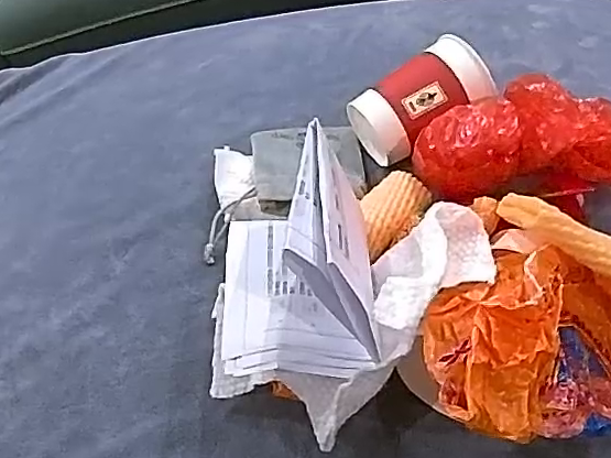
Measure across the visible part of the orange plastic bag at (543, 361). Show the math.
Actual span ≈ 9.1 cm
Endpoints: (508, 250), (568, 438)
Span in the image = √((568 − 508)² + (438 − 250)²) = 197 px
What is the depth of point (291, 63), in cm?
56.0
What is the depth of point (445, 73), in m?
0.422
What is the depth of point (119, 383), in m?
0.384
